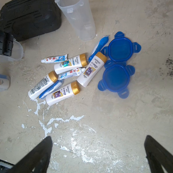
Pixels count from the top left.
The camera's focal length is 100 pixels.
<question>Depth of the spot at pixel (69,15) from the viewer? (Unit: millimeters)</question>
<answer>262 mm</answer>
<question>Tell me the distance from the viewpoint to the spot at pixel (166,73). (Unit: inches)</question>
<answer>10.5 in</answer>
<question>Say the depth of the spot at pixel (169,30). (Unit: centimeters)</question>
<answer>28.2 cm</answer>
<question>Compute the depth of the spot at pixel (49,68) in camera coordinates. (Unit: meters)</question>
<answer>0.405 m</answer>
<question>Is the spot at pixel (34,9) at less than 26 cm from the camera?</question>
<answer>no</answer>
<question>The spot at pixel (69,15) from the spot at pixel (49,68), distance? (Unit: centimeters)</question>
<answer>20.5 cm</answer>
